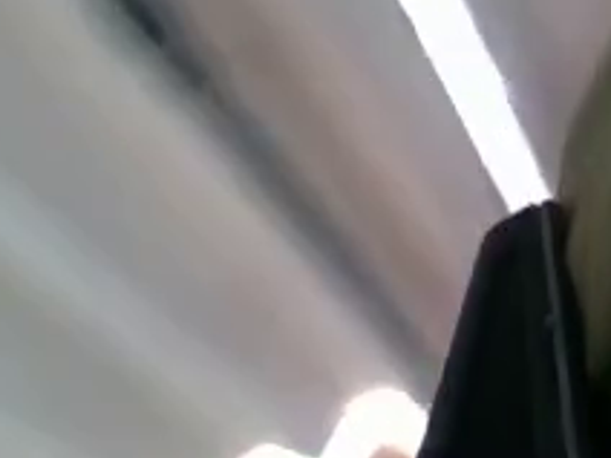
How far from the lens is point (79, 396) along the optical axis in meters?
1.147

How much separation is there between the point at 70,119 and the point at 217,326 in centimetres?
31.1

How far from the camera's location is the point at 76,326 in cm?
107.8

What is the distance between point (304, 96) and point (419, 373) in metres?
0.450

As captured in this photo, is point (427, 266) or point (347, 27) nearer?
point (347, 27)

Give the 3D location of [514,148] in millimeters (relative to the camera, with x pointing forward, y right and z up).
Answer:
(958, 214, 84)

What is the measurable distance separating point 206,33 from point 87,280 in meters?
0.293

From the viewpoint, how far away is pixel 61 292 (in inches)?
40.63

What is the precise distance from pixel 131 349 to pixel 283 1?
1.498ft

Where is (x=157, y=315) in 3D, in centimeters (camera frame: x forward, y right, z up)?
(103.1, -14.8, -9.0)

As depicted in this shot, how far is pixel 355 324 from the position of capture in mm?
1208

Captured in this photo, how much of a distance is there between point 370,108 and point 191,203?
0.204 m

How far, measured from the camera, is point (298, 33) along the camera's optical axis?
0.886m

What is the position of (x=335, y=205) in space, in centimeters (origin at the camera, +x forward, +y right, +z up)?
(101.0, 3.5, 2.4)

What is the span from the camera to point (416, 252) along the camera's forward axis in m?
1.130

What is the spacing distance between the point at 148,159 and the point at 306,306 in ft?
1.049

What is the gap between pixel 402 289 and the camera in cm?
113.6

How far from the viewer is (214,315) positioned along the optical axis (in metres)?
1.081

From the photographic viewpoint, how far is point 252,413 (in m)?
1.211
